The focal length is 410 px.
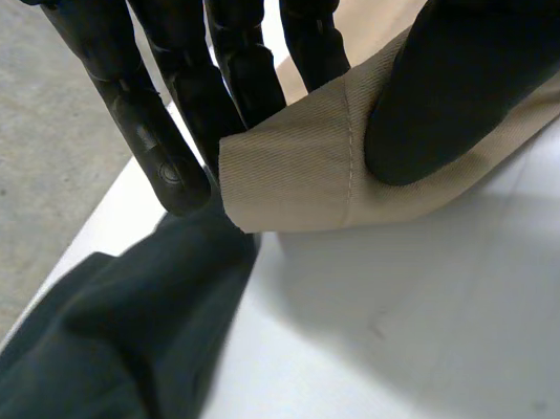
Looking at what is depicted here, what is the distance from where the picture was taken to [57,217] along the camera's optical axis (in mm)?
544

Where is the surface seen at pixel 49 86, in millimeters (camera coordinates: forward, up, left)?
(521, 155, 289)

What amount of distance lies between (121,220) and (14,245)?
17.9cm

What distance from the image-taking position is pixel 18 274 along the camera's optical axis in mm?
528

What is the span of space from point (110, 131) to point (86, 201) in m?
0.101

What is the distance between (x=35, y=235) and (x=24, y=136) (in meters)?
0.125

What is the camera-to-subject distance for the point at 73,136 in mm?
543

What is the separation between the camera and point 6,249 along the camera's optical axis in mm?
518

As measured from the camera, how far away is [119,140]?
22.53 inches

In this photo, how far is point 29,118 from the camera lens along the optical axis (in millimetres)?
515

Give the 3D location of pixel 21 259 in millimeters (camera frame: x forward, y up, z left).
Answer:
(528, -63, 328)

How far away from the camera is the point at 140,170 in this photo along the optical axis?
0.517 meters

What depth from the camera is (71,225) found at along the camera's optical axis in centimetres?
55.4

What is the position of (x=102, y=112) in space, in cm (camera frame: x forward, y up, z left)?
(55.6, 13.0, 23.8)

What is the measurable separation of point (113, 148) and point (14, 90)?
13.0 cm

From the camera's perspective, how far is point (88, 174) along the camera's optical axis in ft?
1.829

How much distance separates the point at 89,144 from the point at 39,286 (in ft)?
0.649
